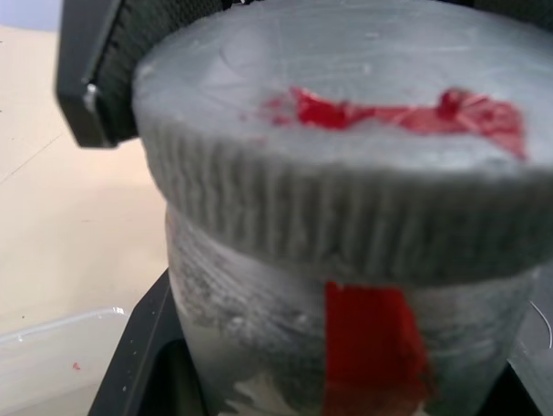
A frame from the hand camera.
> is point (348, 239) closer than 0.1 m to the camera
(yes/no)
yes
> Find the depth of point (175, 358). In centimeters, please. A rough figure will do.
about 6 cm
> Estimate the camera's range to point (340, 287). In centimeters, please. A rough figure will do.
about 5 cm
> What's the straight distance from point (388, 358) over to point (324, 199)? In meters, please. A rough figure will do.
about 0.03 m
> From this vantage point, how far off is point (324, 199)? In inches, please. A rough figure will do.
about 2 in
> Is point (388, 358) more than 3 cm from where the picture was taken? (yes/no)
yes
